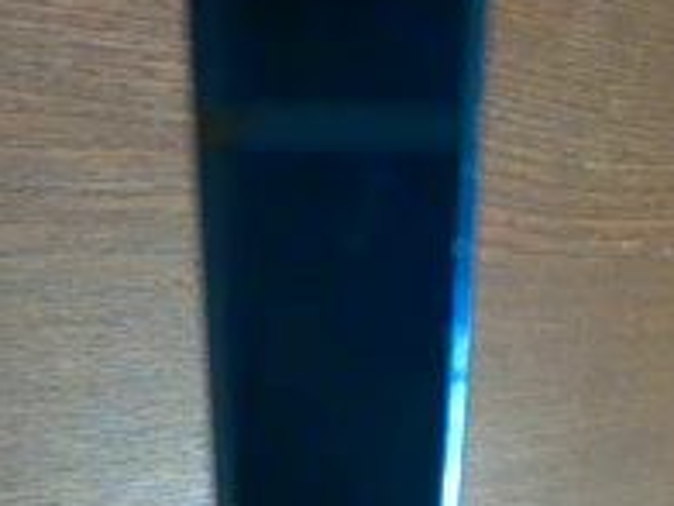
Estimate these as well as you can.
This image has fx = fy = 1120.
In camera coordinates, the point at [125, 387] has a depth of 11.5 inches.
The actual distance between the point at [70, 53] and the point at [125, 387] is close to 3.3 inches.
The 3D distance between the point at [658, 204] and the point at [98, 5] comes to 10.0 inches.
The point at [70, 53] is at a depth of 10.7 inches.
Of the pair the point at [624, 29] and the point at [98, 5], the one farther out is the point at [624, 29].
